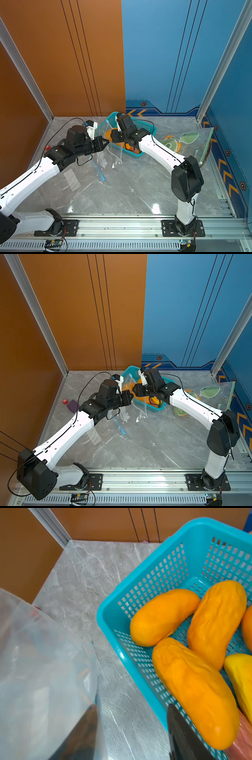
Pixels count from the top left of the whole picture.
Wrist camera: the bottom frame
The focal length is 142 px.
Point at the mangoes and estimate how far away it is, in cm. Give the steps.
Position in the image: (194, 689)
Opposite edges: (180, 704), (220, 674)
Size in the image = sqrt((220 - 180)^2 + (704 - 674)^2) = 50 px
Actual size: about 6.2 cm
Distance = focal length * actual size / size in the image = 142 * 6.2 / 50 = 17.6 cm
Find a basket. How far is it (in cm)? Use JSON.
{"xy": [153, 573], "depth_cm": 27.8}
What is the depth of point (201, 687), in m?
0.17
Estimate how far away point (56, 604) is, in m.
0.47
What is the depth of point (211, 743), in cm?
16.2
